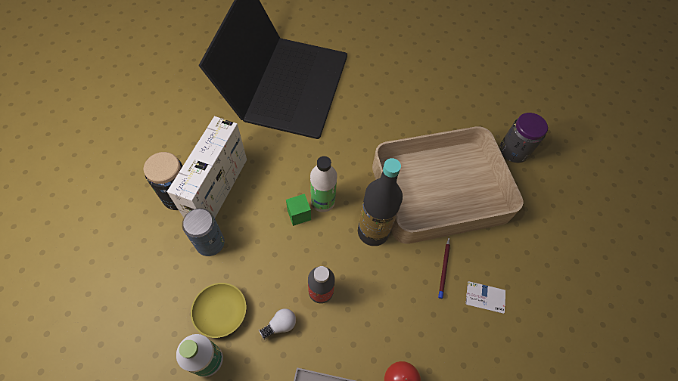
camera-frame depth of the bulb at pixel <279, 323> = 0.896 m
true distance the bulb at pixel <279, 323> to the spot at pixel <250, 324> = 0.078 m
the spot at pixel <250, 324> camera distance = 0.934 m
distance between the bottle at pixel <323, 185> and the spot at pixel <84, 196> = 0.589 m
